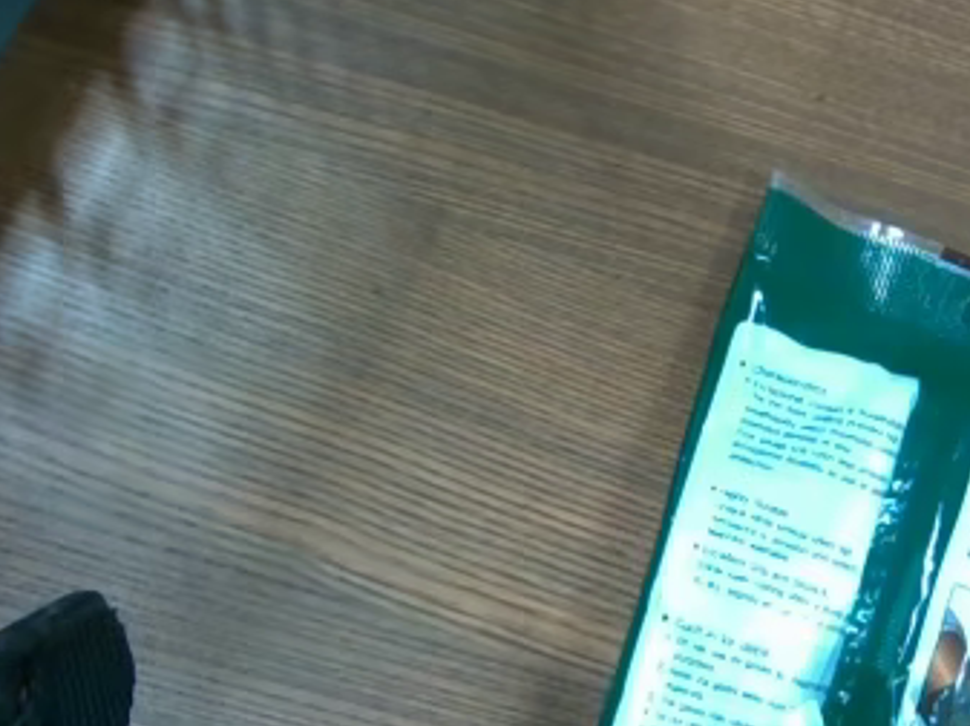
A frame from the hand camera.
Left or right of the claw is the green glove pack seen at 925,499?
right
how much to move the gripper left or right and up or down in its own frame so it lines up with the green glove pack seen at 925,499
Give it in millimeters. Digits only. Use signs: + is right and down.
(79, 76)
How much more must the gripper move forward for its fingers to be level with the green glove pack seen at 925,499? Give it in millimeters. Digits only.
124
